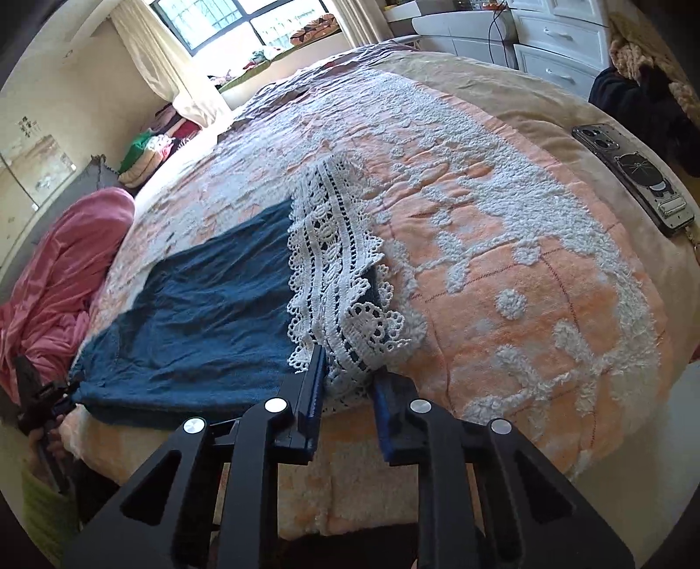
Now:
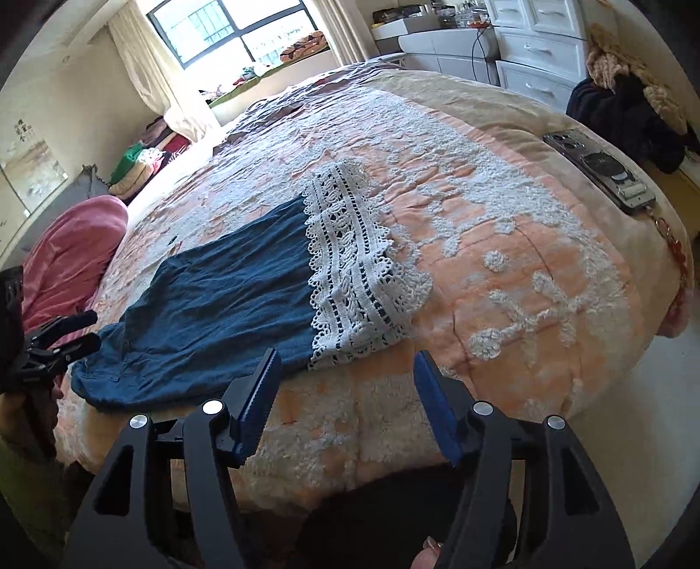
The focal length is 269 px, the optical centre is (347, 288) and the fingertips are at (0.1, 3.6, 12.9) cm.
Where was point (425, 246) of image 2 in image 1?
[425, 272]
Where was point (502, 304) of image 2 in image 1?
[511, 364]
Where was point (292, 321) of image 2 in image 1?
[270, 354]
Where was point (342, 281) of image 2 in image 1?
[321, 310]
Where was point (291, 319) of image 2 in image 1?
[269, 351]
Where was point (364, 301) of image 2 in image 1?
[333, 340]
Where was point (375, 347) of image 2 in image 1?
[349, 403]
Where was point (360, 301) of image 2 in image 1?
[330, 341]
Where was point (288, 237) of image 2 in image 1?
[270, 247]
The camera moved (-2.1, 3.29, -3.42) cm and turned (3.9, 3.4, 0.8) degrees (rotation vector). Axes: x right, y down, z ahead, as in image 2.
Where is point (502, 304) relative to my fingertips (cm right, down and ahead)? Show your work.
In image 1: (511, 364)
Lens distortion: too large to triangulate
Depth ≈ 14.5 cm
Right of the camera ≈ 9.4 cm
Down from the camera ≈ 1.0 cm
From the fingertips = (right, down, depth) - fingertips = (9.4, 1.0, 14.5) - (0.1, 3.6, 12.9) = (9.3, -2.6, 1.6) cm
Between the fingers? no
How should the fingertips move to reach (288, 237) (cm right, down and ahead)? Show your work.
In image 1: (270, 247)
Lens distortion: small
With the camera's turn undone = (270, 247) rotated by (-3.9, -3.4, -0.8) degrees = (253, 266)
Shift in x = 253 - 288 = -35 px
Pixels from centre = 253 - 347 = -94 px
Depth = (focal length * move right - pixels from centre * move ahead) / shift = (269 * (-2.1) - (-94) * (-3.42)) / (-35) = (-564.9 - 321.48) / (-35) = -886.38 / (-35) = 25.3 cm
Right of the camera ≈ -5.7 cm
Down from the camera ≈ -4.9 cm
From the fingertips = (right, down, depth) - fingertips = (-5.7, -4.9, 25.3) - (0.1, 3.6, 12.9) = (-5.8, -8.5, 12.4) cm
Between the fingers? no
